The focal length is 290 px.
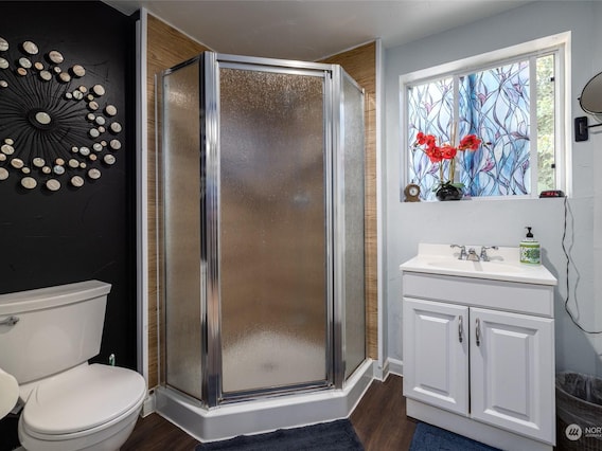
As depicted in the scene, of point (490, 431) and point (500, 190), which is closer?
point (490, 431)

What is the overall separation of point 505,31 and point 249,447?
276 cm

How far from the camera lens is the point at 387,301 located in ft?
7.09

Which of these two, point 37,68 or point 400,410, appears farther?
point 400,410

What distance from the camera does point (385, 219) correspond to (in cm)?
215

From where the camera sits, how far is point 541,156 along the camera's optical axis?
178 centimetres

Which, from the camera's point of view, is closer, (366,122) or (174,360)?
(174,360)

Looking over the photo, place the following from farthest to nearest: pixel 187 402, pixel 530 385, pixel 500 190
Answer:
pixel 500 190 → pixel 187 402 → pixel 530 385

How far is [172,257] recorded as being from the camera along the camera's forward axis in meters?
1.76

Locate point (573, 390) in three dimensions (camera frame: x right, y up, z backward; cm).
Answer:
(144, -87, -151)

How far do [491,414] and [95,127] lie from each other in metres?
2.54

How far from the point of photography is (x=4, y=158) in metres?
1.32

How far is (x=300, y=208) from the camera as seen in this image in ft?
5.62

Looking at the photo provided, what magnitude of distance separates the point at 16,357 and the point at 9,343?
0.07 meters

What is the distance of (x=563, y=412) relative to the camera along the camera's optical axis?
137 centimetres

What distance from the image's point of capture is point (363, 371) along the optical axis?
1.93m

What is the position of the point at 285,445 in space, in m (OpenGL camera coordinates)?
(-0.08, -1.11, -1.47)

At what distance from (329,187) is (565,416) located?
5.28ft

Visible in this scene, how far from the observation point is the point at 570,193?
5.27ft

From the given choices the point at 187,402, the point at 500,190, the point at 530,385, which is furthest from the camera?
the point at 500,190

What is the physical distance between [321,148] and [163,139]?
3.17 feet

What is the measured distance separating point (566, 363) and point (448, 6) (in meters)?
2.16

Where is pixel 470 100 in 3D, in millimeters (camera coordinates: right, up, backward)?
(1184, 879, -2015)
